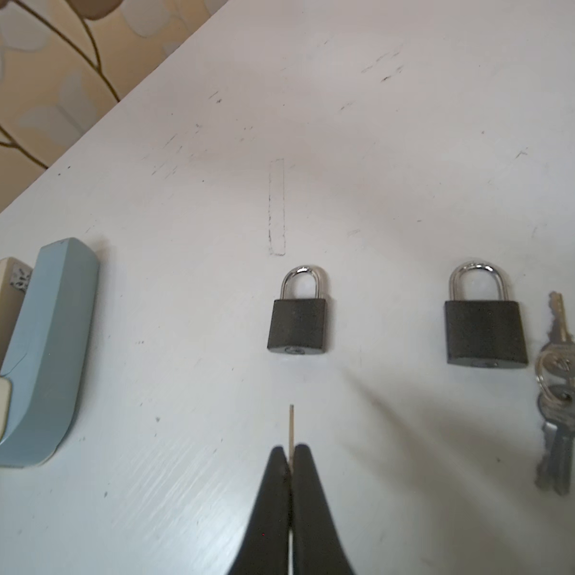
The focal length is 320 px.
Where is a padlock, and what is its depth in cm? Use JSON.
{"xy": [486, 342], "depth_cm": 14.7}
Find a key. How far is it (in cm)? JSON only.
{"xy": [569, 414], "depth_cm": 13.3}
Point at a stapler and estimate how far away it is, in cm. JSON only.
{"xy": [19, 386], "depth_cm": 18.9}
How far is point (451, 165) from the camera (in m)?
0.211
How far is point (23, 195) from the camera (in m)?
0.380
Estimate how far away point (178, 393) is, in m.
0.196
